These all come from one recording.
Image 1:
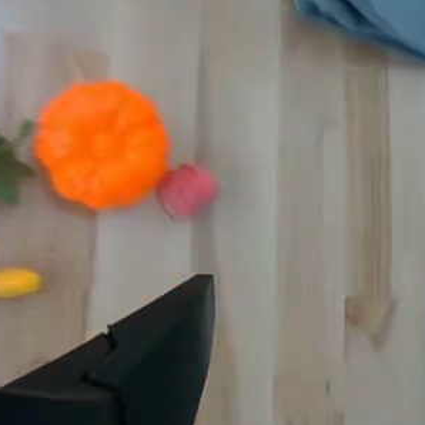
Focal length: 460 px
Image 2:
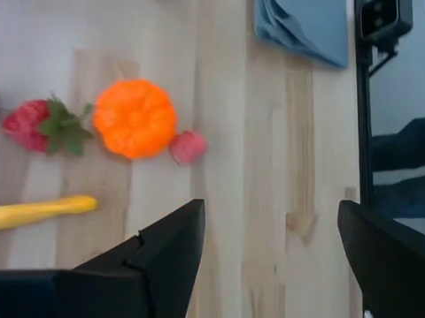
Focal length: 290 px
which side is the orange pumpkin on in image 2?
Left

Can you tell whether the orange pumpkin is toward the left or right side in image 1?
Left

